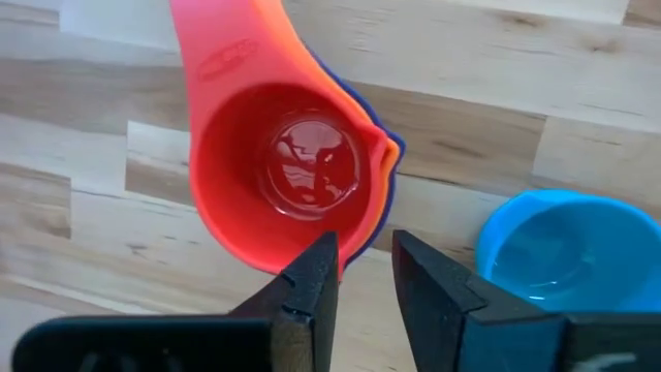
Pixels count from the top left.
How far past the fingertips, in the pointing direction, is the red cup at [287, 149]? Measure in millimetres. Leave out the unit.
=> 74
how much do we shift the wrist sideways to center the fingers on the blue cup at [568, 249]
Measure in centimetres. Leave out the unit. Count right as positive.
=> 10.8
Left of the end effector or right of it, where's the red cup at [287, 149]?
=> left
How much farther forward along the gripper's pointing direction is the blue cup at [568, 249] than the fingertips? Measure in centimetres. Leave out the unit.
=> 5.3
